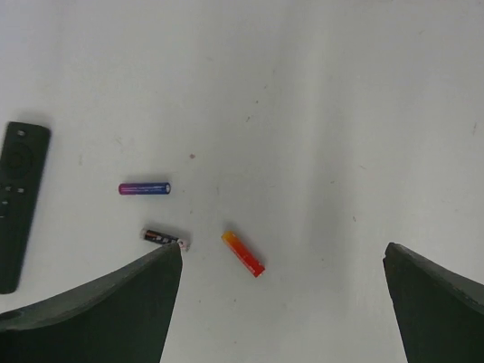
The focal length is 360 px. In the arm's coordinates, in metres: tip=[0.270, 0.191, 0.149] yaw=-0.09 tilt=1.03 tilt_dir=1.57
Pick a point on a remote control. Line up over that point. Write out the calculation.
Remote control: pixel (20, 170)
Where the gripper would land: (311, 254)
Gap right in the image ≈ -0.251 m
Gap up in the image ≈ 0.075 m
Image right, in the arm's axes = (cos(yaw), sin(yaw)) = (cos(-0.09), sin(-0.09)) = (0.996, -0.090)
Image up, in the arm's axes = (-sin(yaw), cos(yaw)) = (0.090, 0.996)
Move = gap right × image right + gap up × image up = -0.251 × (0.996, -0.090) + 0.075 × (0.090, 0.996) = (-0.243, 0.097) m
Target = tip + move = (0.270, 0.191) + (-0.243, 0.097) = (0.027, 0.288) m
Length of the move = √((-0.243)² + 0.097²) = 0.262 m
Lined up before moving (within 0.02 m)? 0.262 ≥ 0.02, so no
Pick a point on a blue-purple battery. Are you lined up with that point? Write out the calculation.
Blue-purple battery: pixel (156, 188)
Where the gripper would land: (311, 254)
Gap right in the image ≈ -0.124 m
Gap up in the image ≈ 0.055 m
Image right, in the arm's axes = (cos(yaw), sin(yaw)) = (cos(-0.09), sin(-0.09)) = (0.996, -0.090)
Image up, in the arm's axes = (-sin(yaw), cos(yaw)) = (0.090, 0.996)
Move = gap right × image right + gap up × image up = -0.124 × (0.996, -0.090) + 0.055 × (0.090, 0.996) = (-0.119, 0.066) m
Target = tip + move = (0.270, 0.191) + (-0.119, 0.066) = (0.151, 0.257) m
Length of the move = √((-0.119)² + 0.066²) = 0.136 m
Lined up (within 0.02 m)? 0.136 ≥ 0.02, so no
